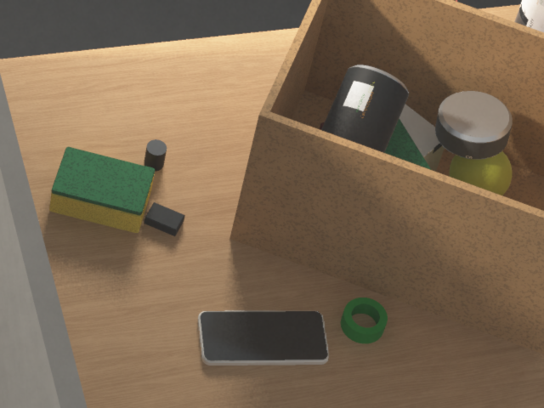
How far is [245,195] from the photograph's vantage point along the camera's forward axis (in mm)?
2123

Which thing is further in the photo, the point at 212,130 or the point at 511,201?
the point at 212,130

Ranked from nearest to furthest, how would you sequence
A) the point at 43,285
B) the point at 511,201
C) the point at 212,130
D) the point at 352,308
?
the point at 43,285 → the point at 511,201 → the point at 352,308 → the point at 212,130

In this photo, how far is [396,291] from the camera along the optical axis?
7.092 feet

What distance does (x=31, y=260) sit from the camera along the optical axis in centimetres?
153.7

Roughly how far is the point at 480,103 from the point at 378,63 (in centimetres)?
14.1

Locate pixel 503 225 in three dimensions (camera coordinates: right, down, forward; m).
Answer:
(0.244, 0.023, 2.022)

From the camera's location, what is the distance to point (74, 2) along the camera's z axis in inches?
135.13

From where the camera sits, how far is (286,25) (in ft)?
11.418

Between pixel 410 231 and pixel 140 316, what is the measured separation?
311 millimetres

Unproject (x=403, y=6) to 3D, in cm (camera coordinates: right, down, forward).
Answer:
(15.0, -22.5, 218.7)

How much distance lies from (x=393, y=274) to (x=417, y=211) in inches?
4.67

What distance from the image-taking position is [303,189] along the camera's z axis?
6.835 feet

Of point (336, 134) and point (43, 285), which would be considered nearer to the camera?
point (43, 285)

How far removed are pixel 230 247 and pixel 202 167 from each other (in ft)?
0.390

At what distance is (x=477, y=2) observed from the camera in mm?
3594

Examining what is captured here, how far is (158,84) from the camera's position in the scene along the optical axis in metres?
2.315
